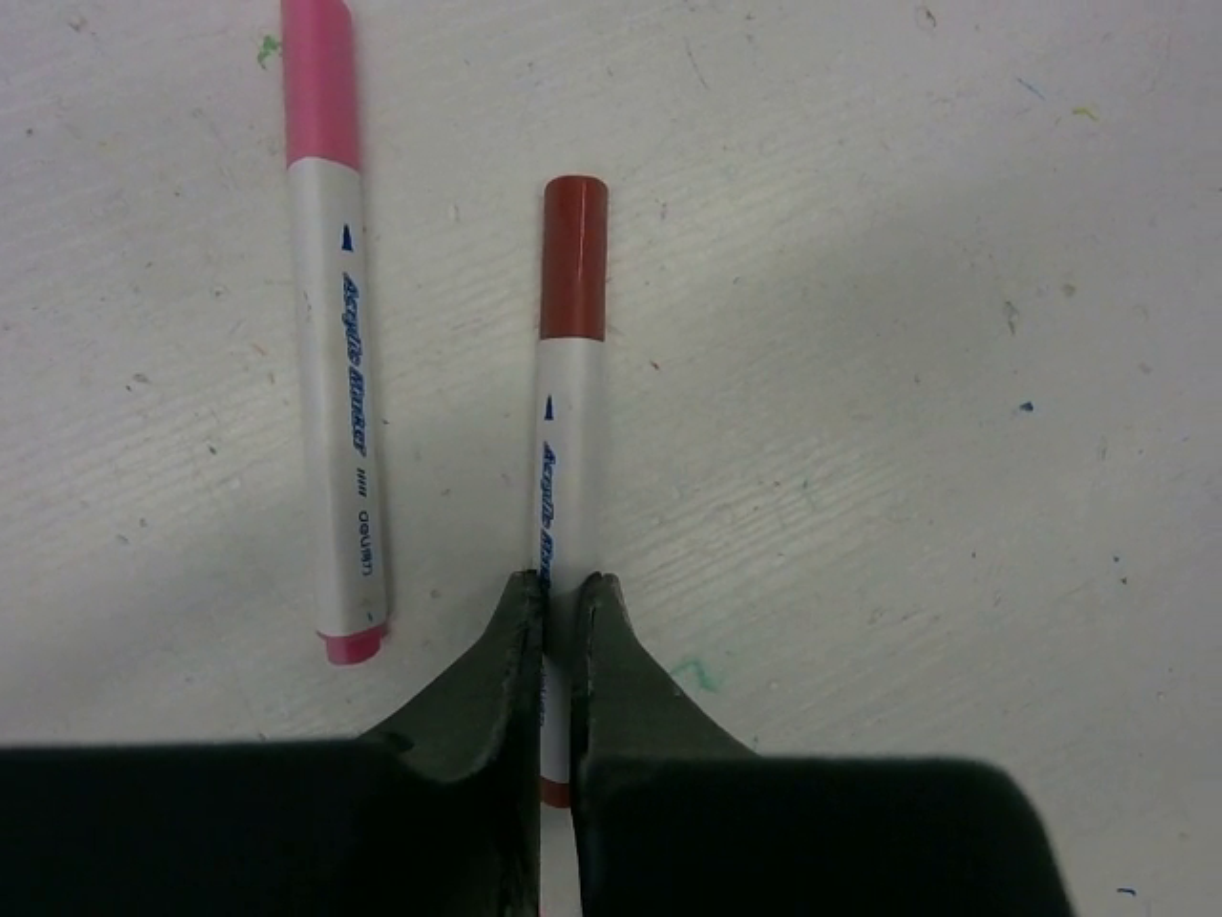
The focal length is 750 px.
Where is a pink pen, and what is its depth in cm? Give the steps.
Pixel: (338, 383)
Opposite edges: (300, 333), (369, 329)
Size in pixels = sqrt((369 - 300)^2 + (333 - 329)^2) = 69 px
True size: about 1.2 cm
Depth = focal length * true size / size in pixels = 750 * 1.2 / 69 = 13.0 cm
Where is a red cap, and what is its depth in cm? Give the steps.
Pixel: (575, 258)
Opposite edges: (571, 336), (576, 176)
Size in pixels = sqrt((576 - 571)^2 + (336 - 176)^2) = 160 px
True size: about 3.0 cm
Depth = focal length * true size / size in pixels = 750 * 3.0 / 160 = 14.1 cm
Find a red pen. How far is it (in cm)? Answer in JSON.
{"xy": [569, 461], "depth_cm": 14.5}
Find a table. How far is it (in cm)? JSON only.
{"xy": [917, 383], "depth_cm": 16.0}
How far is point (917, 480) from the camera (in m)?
0.16
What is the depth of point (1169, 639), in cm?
17.4
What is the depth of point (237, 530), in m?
0.14
